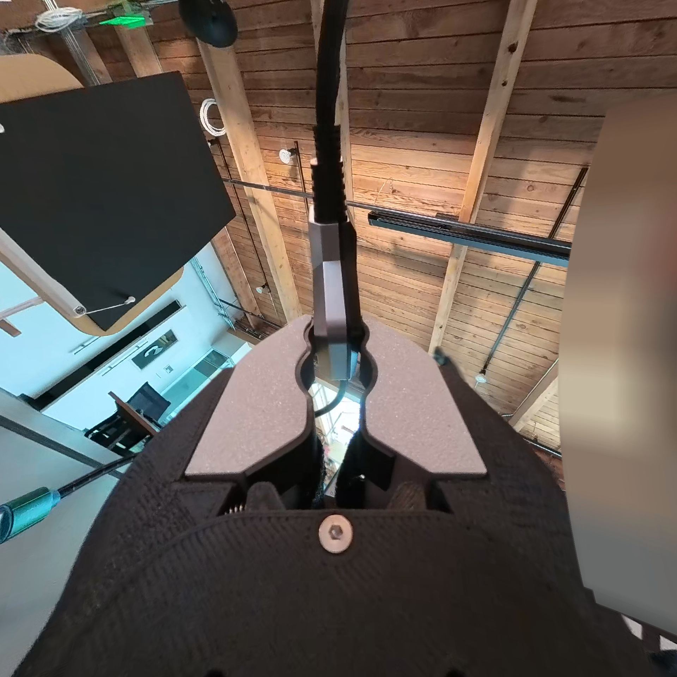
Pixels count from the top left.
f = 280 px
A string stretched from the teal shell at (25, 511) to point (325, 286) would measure 217mm.
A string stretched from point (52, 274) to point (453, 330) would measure 3528mm.
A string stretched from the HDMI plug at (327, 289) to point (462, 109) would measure 2654mm.
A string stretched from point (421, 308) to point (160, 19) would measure 4011mm.
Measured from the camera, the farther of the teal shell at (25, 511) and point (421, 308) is point (421, 308).
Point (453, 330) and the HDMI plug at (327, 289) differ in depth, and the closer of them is the HDMI plug at (327, 289).
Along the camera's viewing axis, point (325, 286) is 111mm out.
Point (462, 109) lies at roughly 2024mm from the camera.
